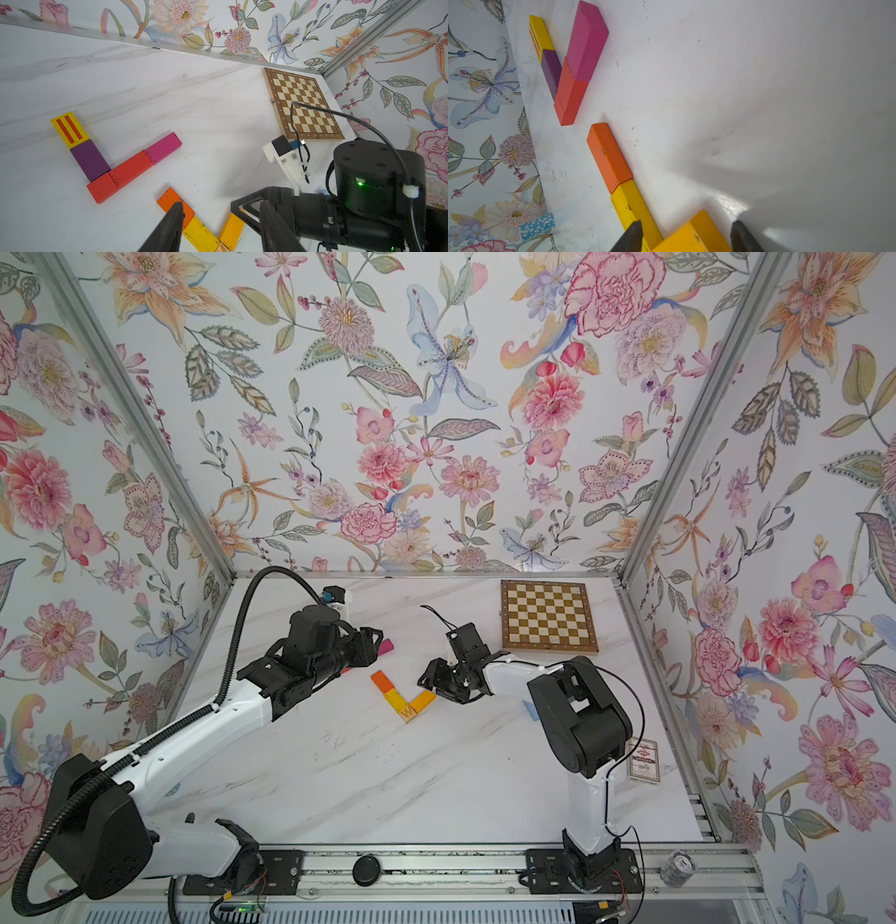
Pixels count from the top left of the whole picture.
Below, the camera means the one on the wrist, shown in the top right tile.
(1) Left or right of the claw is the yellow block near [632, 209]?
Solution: left
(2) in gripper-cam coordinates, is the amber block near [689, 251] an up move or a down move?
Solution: down
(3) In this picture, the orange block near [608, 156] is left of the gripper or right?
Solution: left
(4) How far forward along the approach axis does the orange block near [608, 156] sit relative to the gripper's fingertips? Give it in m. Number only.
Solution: 0.066
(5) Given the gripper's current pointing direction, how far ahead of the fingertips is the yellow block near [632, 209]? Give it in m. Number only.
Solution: 0.039
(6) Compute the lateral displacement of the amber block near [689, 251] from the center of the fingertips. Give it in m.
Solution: right: 0.002
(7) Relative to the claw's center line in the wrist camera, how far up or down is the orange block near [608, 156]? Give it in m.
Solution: up: 0.005
